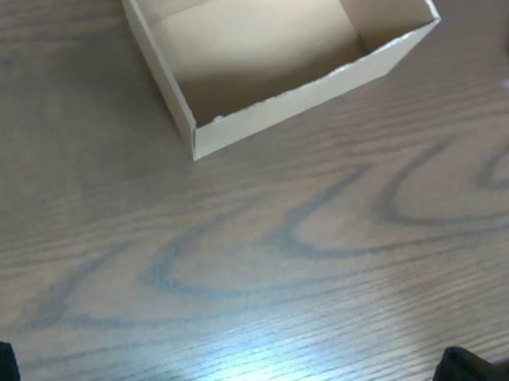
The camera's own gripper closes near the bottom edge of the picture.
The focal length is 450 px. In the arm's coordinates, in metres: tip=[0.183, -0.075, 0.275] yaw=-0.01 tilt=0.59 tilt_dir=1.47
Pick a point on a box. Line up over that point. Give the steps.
Box: at (267, 34)
Spot straight below the gripper: (198, 294)
Gap right in the picture ≈ 0.058 m
Gap up in the picture ≈ 0.233 m
Picture right, in the arm's axes = (cos(yaw), sin(yaw)) = (cos(-0.01), sin(-0.01)) = (1.000, -0.010)
Picture up, in the arm's axes = (-sin(yaw), cos(yaw)) = (0.010, 1.000)
Move = gap right × picture right + gap up × picture up = 0.058 × (1.000, -0.010) + 0.233 × (0.010, 1.000) = (0.060, 0.232) m
Goal = tip + move = (0.183, -0.075) + (0.060, 0.232) = (0.243, 0.157) m
Length of the move = √(0.060² + 0.232²) = 0.240 m
Lined up to begin with (within 0.02 m)? 0.240 ≥ 0.02, so no
